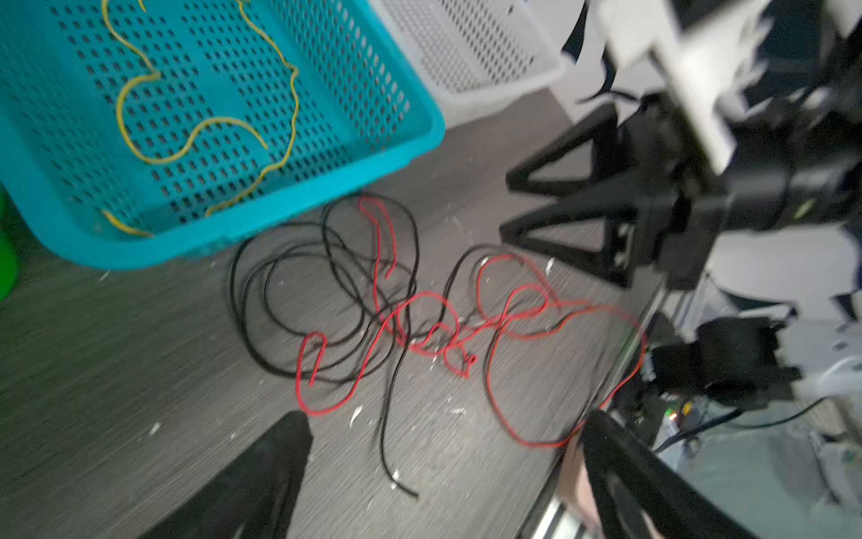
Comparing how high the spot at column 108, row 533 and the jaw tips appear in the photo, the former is lower.
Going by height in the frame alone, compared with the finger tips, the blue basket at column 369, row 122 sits higher.
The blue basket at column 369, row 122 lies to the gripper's left.
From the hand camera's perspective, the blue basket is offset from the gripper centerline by 6.5 cm up.
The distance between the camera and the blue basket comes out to 32.2 cm.
